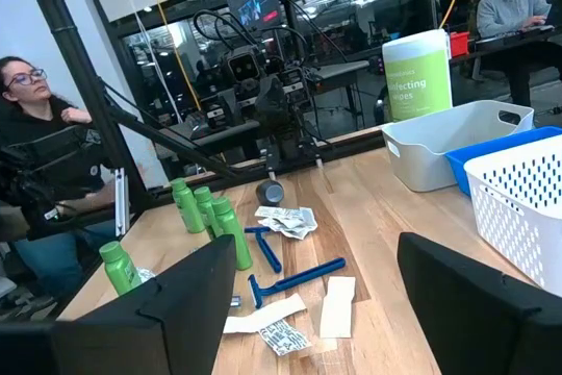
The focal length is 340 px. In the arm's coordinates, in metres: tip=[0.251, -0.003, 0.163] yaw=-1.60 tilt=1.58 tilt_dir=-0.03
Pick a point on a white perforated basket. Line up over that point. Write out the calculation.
White perforated basket: at (541, 182)
Where the gripper would land: below the image
Error right in the image ≈ 0.243 m
Error up in the image ≈ 0.259 m
Image right, in the arm's axes = (cos(yaw), sin(yaw)) = (cos(-1.60), sin(-1.60)) = (-0.029, -1.000)
Image up, in the arm's axes = (-sin(yaw), cos(yaw)) = (1.000, -0.029)
Move = error right × image right + error up × image up = 0.243 × (-0.029, -1.000) + 0.259 × (1.000, -0.029) = (0.252, -0.251) m
Goal = tip + move = (0.251, -0.003) + (0.252, -0.251) = (0.503, -0.254) m
Distance to move = √(0.252² + (-0.251)²) = 0.356 m
Lined up to begin with (within 0.02 m)? 0.356 ≥ 0.02, so no
